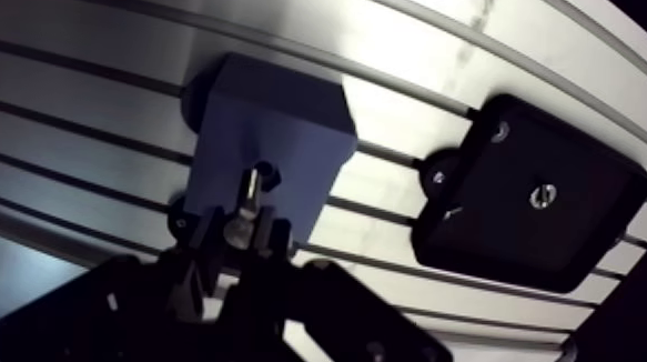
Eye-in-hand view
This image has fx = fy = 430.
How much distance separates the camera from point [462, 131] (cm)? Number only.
29.0

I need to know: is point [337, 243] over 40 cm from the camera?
no

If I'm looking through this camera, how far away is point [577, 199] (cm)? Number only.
32.6

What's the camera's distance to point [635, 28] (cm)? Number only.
24.2

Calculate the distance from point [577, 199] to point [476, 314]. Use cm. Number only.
16.0

